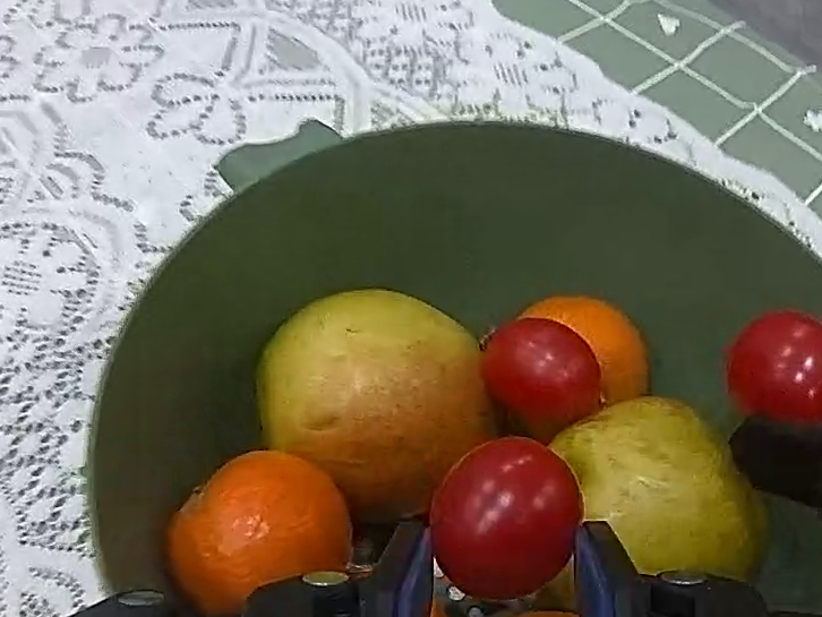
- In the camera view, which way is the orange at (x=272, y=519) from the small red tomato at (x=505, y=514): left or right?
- Left
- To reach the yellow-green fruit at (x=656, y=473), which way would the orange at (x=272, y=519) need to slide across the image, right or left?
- Right
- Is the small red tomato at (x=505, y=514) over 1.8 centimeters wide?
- Yes
